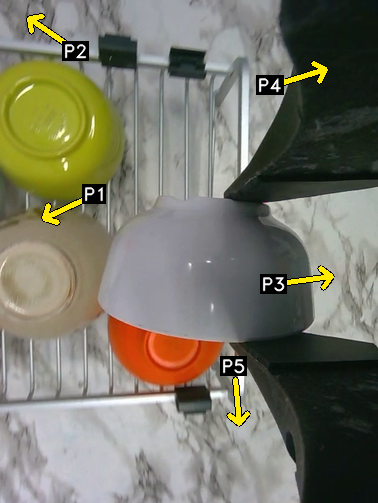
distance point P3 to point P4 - 37.4 centimetres
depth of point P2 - 30.1 centimetres
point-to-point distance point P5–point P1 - 31.5 centimetres
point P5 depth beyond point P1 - 13.9 centimetres
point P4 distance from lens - 4.1 centimetres
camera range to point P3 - 37.7 centimetres
